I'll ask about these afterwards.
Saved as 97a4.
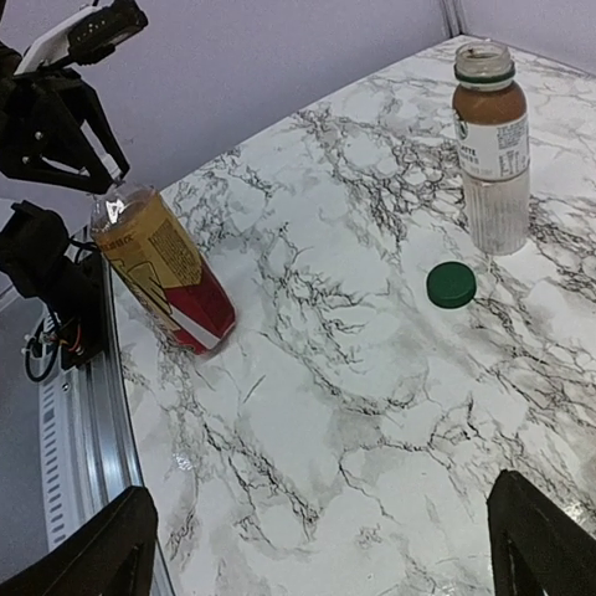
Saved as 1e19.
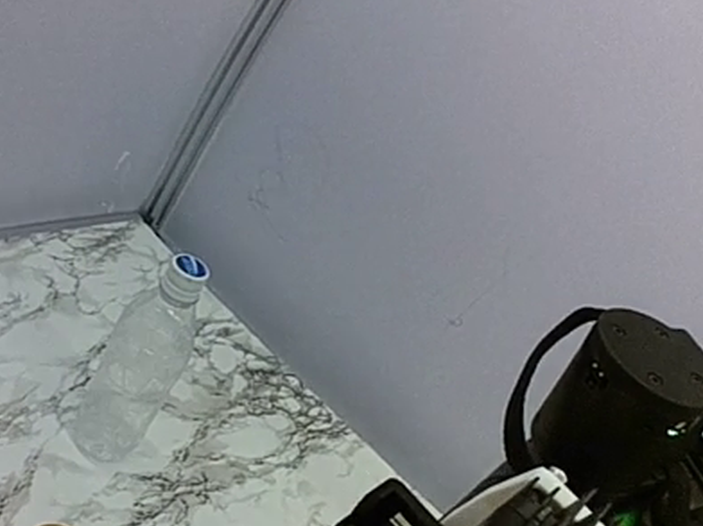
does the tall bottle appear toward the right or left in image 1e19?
left
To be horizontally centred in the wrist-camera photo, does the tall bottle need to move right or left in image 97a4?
left
